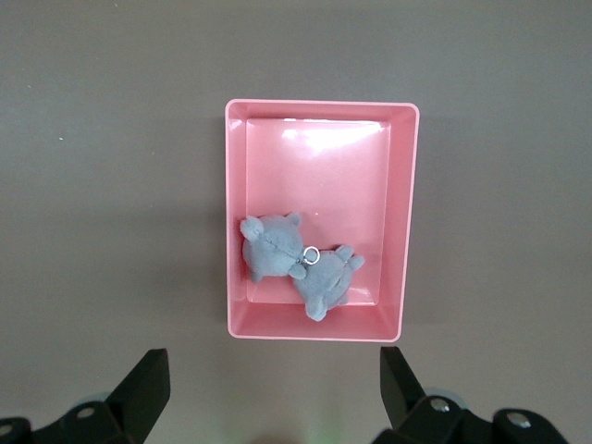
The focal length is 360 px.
Where is the glossy pink bin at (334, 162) relative to my fingertips, in my own frame? [inches]
Go 2.8 inches to the right, 4.2 inches up and 15.8 inches forward.
How far forward is the grey plush toy at (324, 287), measured from the fingertips along where the gripper points? [inches]
13.6 inches along the approach axis.
is it lined up with the grey plush toy at (324, 287) within 1.5 inches or not
no
